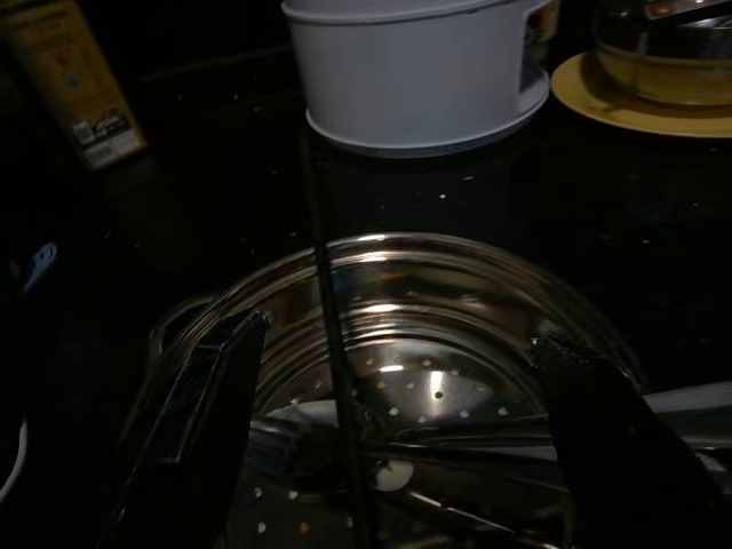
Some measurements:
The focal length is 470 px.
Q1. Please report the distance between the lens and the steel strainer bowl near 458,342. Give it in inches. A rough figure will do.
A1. Around 9in.

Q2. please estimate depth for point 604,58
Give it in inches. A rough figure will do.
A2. 16in from the camera.

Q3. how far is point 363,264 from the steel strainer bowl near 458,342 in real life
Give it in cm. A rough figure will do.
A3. 6cm

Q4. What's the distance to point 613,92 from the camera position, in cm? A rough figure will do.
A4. Its depth is about 44cm.

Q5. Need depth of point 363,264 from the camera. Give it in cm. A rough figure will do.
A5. 24cm from the camera.

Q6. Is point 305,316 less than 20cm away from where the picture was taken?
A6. no

